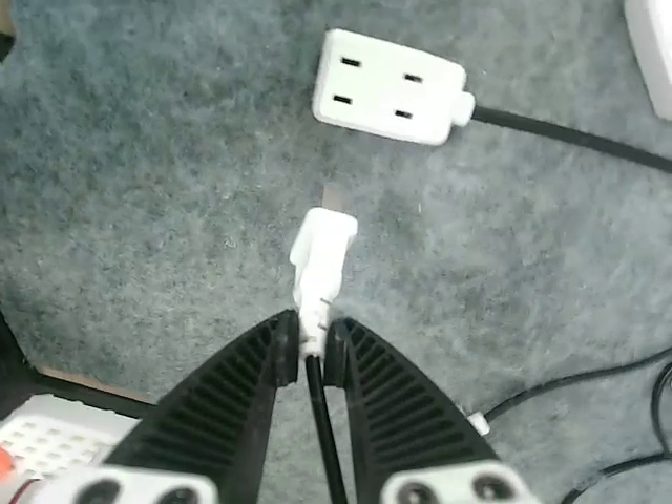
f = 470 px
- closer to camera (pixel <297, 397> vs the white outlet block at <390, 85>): white outlet block at <390, 85>
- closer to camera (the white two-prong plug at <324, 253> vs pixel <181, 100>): white two-prong plug at <324, 253>
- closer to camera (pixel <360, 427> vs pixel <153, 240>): pixel <360, 427>
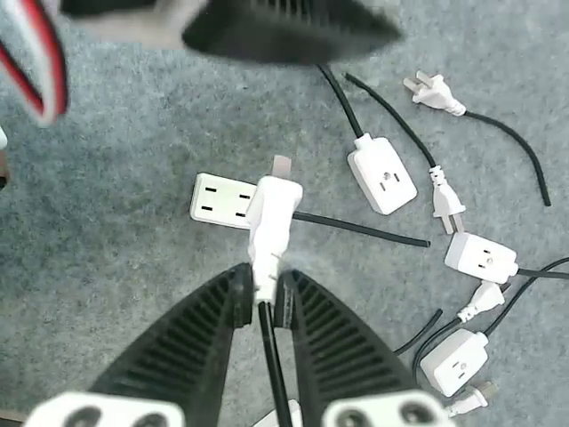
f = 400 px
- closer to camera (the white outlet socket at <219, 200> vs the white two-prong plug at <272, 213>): white two-prong plug
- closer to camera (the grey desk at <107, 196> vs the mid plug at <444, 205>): grey desk
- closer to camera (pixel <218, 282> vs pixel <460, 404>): pixel <218, 282>
